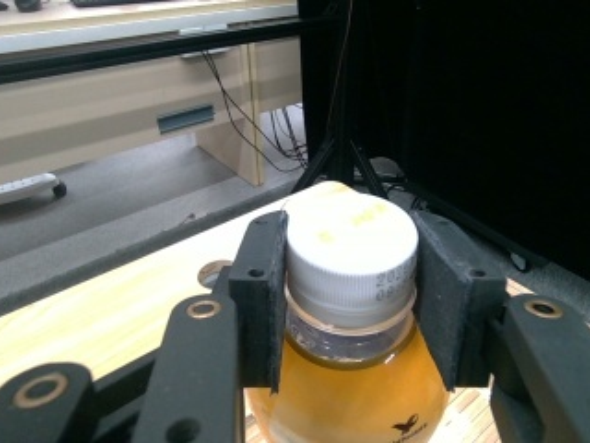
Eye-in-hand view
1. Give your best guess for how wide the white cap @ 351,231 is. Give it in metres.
Approx. 0.03 m.
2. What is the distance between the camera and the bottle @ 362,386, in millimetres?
Approx. 86 mm.
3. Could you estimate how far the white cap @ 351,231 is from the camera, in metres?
Approx. 0.09 m.
